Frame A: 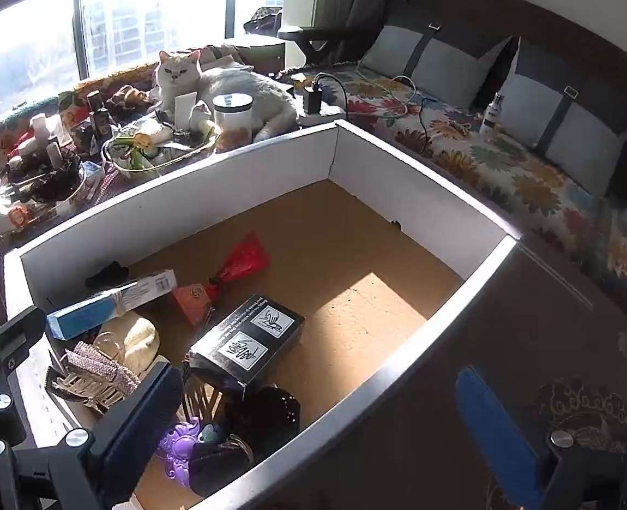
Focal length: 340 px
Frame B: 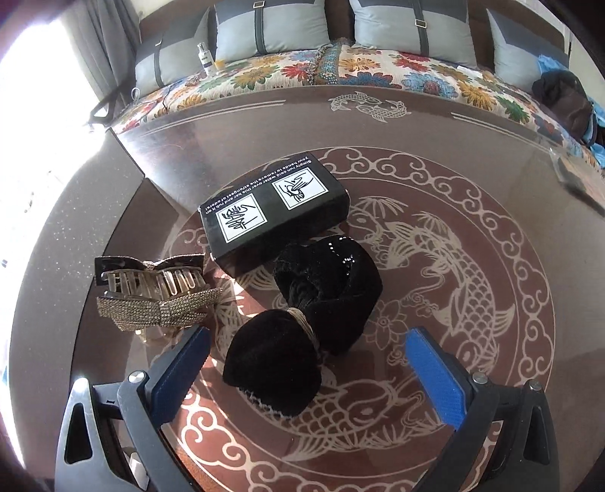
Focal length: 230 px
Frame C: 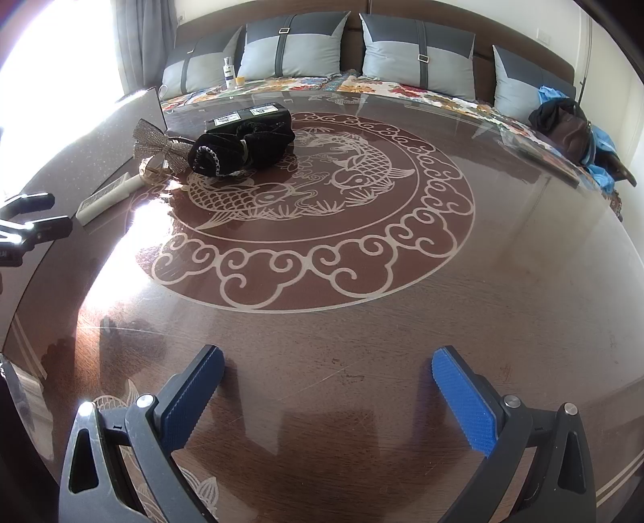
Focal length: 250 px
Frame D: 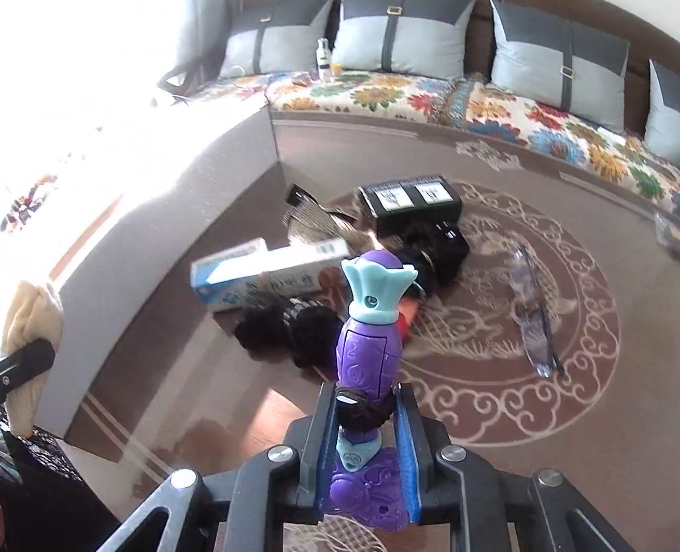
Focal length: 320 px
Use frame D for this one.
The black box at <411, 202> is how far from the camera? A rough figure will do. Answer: 326 mm
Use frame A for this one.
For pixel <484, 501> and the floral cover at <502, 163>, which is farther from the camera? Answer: the floral cover at <502, 163>
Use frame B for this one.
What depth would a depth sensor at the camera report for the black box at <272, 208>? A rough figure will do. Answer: 154 mm
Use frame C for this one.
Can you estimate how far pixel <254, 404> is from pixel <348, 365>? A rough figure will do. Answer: 48 mm
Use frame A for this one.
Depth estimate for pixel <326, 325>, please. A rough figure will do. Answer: 349 mm
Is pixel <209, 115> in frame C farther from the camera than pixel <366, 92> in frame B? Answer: yes
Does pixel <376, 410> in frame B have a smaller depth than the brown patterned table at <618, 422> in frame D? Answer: yes
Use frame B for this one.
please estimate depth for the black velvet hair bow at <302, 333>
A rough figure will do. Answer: 109 mm
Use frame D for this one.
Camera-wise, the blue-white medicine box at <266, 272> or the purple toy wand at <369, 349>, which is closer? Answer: the purple toy wand
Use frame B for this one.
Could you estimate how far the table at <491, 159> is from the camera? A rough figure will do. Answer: 198 mm
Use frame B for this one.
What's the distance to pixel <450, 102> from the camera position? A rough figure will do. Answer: 264 mm
